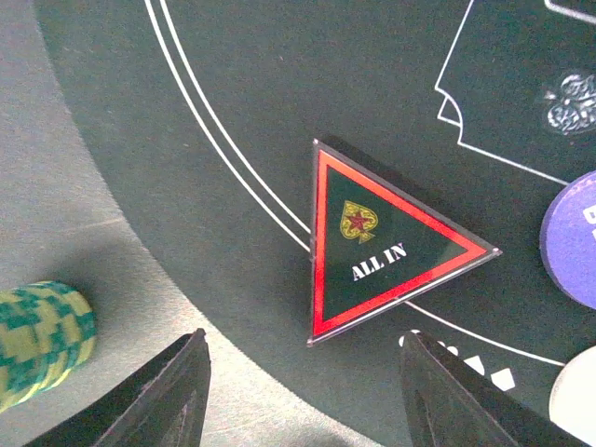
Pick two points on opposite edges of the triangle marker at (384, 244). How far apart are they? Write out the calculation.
Real size ~ 6.0 cm
Edges: (311, 242), (493, 247)
Size in the image = sqrt((493 - 311)**2 + (247 - 242)**2) = 182 px
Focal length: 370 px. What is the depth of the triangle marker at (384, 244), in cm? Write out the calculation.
Depth = focal length * real size / size in the image = 370 * 6.0 / 182 = 12.2 cm
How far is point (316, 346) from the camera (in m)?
0.132
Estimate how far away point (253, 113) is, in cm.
13.0
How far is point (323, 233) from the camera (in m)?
0.121
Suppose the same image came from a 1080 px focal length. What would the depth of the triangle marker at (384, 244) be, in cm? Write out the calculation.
Depth = focal length * real size / size in the image = 1080 * 6.0 / 182 = 35.6 cm
